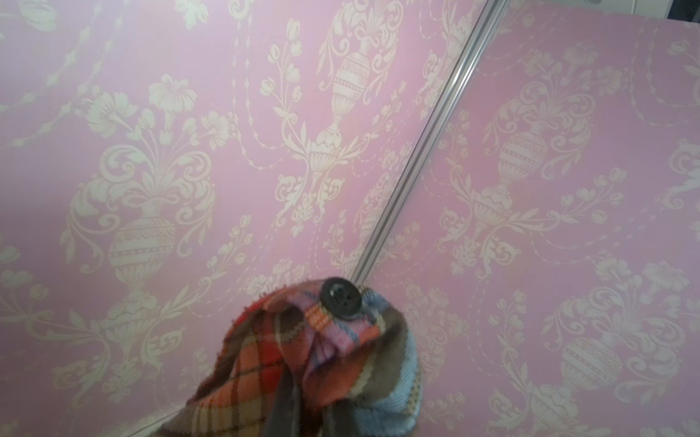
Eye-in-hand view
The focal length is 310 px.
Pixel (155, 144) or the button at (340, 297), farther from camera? Pixel (155, 144)
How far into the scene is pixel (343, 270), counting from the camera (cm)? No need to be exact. ~86 cm
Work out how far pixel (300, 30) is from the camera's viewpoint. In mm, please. ~396 mm
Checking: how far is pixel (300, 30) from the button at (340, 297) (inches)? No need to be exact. ~16 in
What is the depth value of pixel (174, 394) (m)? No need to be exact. ~0.59 m
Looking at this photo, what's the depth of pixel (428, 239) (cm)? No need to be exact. ~82 cm
